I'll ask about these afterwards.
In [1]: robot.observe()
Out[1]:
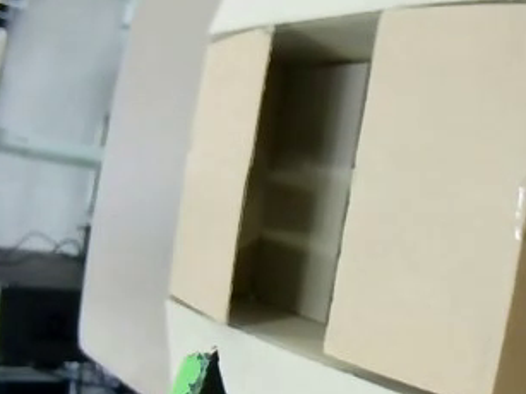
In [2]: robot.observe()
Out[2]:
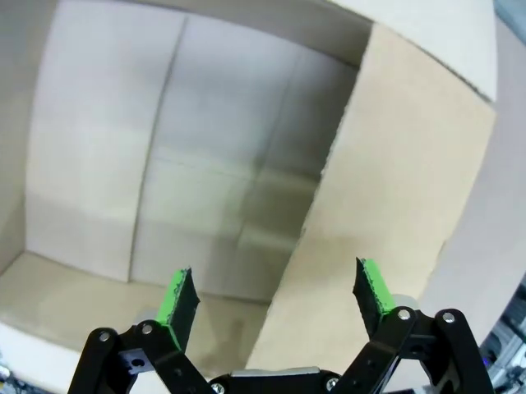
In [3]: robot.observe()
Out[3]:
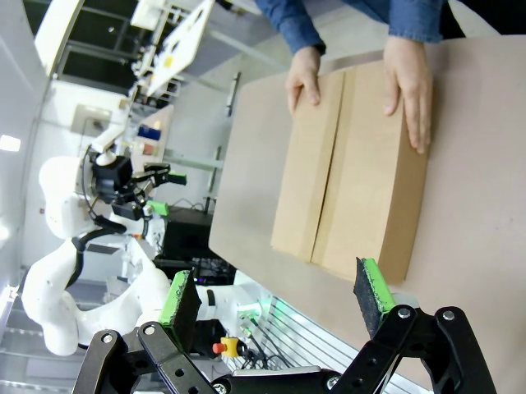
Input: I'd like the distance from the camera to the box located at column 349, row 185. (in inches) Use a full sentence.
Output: The box located at column 349, row 185 appears at a camera distance of 17.8 inches.
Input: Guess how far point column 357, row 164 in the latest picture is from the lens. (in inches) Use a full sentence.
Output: The photo places point column 357, row 164 in the latest picture at a depth of 17.5 inches.
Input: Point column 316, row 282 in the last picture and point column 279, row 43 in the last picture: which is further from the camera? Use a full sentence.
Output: Given point column 316, row 282 in the last picture and point column 279, row 43 in the last picture, the farther one from the lens is point column 279, row 43 in the last picture.
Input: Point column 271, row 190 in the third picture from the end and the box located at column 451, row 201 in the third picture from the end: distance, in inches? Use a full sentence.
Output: The estimated distance from the box located at column 451, row 201 in the third picture from the end to point column 271, row 190 in the third picture from the end is 12.0 inches.
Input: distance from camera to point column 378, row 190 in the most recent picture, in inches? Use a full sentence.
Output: From the lens, point column 378, row 190 in the most recent picture is about 16.0 inches away.
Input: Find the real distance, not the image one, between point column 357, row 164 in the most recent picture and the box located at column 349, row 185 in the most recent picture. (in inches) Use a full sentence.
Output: Taking depth into account, point column 357, row 164 in the most recent picture and the box located at column 349, row 185 in the most recent picture are 1.4 inches apart.
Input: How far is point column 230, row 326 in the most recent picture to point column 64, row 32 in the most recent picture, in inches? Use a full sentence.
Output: distance from point column 230, row 326 in the most recent picture to point column 64, row 32 in the most recent picture is roughly 217.6 inches
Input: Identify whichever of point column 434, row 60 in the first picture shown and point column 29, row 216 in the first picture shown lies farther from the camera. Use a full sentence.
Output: Between point column 434, row 60 in the first picture shown and point column 29, row 216 in the first picture shown, the object deeper in the scene is point column 29, row 216 in the first picture shown.
